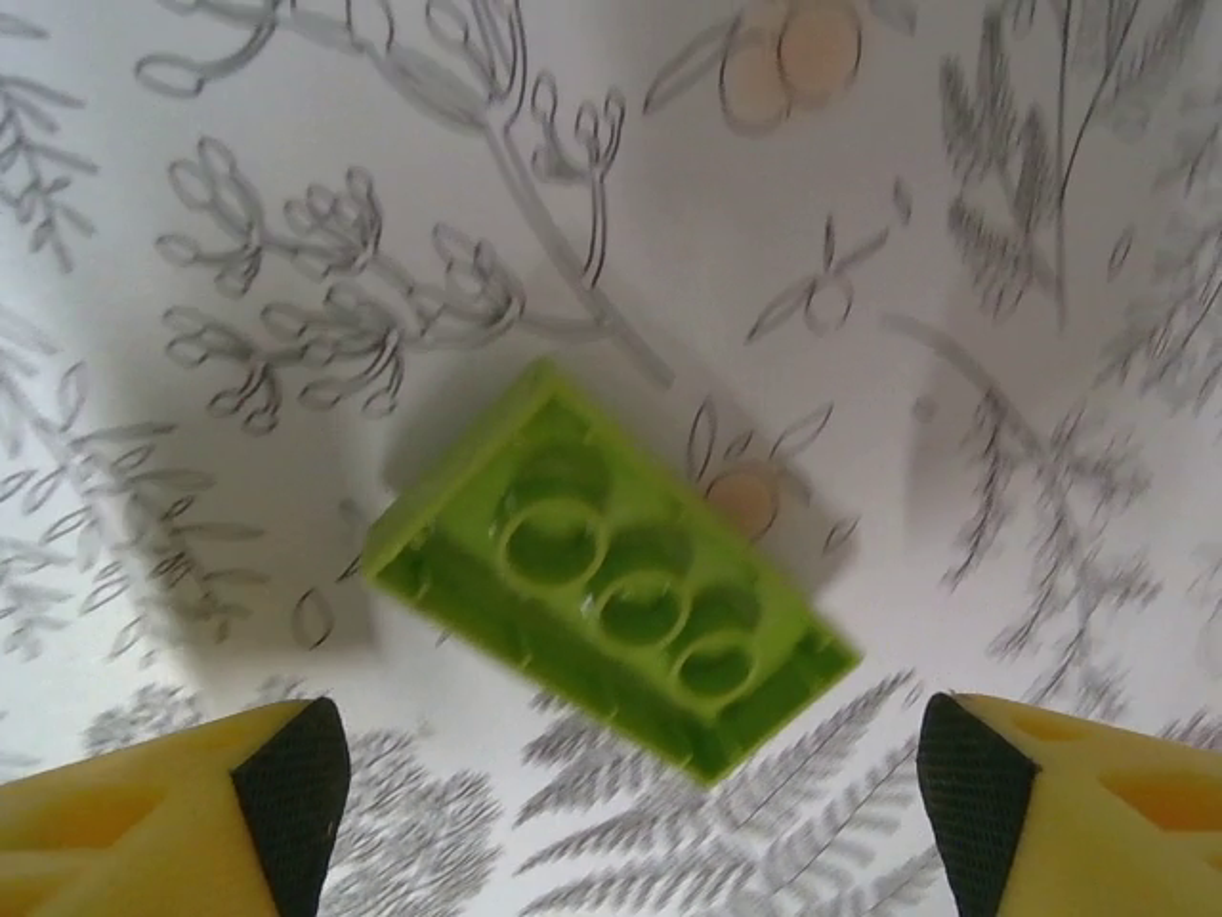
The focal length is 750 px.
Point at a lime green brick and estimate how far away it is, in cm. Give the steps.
Location: (611, 574)
Edges: (535, 681), (701, 499)
Apparent size = √((701 − 535)² + (681 − 499)²) = 246 px
True size ≈ 3.1 cm
Distance from the camera = focal length × true size ÷ apparent size = 750 × 3.1 ÷ 246 = 9.5 cm
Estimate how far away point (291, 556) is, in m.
0.095
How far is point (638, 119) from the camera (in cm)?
8.1
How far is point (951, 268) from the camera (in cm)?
9.8
